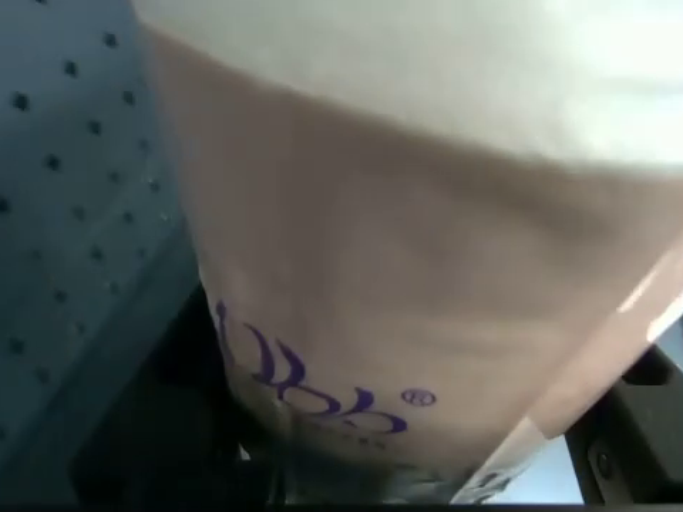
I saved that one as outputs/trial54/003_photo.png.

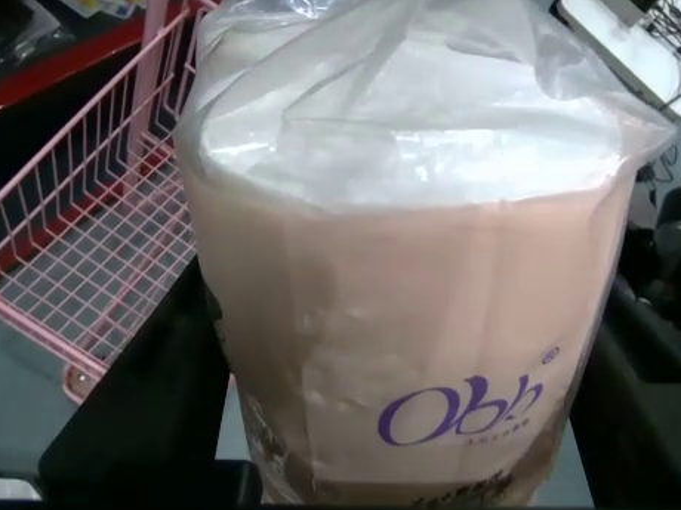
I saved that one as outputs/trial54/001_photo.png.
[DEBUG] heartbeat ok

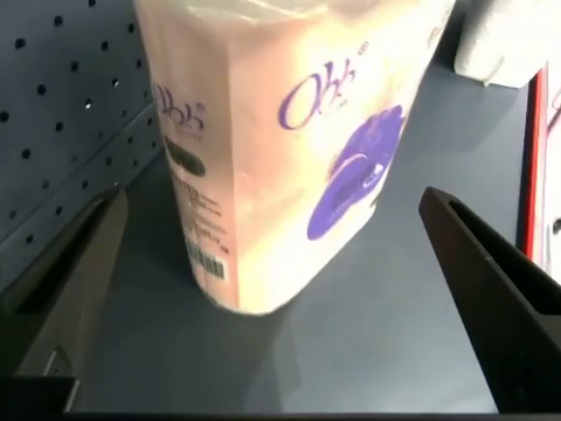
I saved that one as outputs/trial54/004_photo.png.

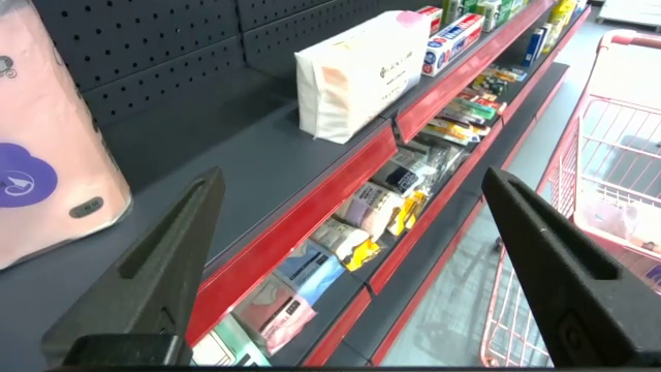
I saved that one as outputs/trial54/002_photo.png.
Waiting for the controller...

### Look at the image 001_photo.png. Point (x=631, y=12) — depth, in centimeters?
112.7 centimeters

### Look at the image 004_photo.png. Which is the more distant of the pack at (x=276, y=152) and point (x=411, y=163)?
Point (x=411, y=163)

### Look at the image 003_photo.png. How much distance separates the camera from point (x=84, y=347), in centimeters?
24.2 centimeters

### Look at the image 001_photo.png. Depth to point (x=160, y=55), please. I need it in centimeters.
69.9 centimeters

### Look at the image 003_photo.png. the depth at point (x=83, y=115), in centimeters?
23.5 centimeters

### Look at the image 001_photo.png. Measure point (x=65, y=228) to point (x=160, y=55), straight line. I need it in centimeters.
69.0 centimeters

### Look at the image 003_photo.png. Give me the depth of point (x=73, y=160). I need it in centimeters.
23.2 centimeters

